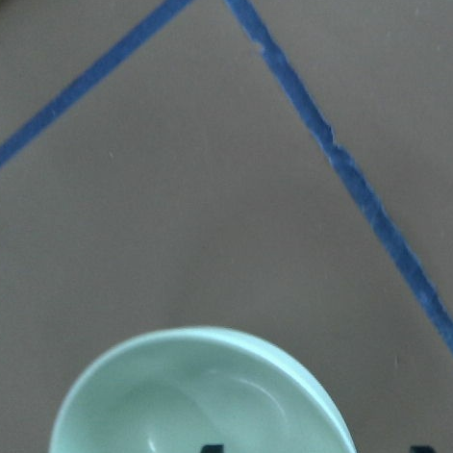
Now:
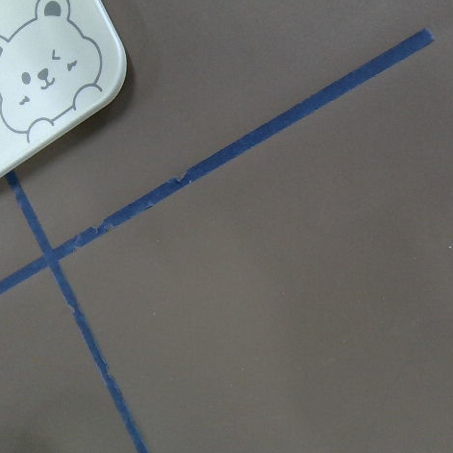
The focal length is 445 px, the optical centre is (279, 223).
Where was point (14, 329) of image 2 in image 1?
[156, 110]
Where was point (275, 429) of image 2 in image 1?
out of view
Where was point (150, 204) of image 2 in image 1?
out of view
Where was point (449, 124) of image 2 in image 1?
out of view
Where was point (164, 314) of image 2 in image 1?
[440, 9]
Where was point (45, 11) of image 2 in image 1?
out of view
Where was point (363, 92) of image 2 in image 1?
out of view
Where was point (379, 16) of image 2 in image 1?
out of view
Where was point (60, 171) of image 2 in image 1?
out of view
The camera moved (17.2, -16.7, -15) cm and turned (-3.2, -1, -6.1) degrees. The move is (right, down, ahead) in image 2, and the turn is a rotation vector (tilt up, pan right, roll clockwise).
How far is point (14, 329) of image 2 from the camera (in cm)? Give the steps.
Match in image 1: (156, 110)
Lens distortion: small
Corrected for the turn = (156, 110) rotated by (3.2, 1, 6.1) degrees = (176, 71)
Shift in y = 71 - 329 = -258 px
Pixels from centre = 71 - 223 = -152 px
Depth = (focal length × move down - pixels from centre × move ahead) / shift = (445 × (-16.7) - (-152) × (-15)) / (-258) = (-7431.5 - 2280) / (-258) = -9711.5 / (-258) = 37.6 cm
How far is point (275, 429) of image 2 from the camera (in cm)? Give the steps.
Match in image 1: out of view, so can't triangulate
Estimated depth ≈ 32.5 cm
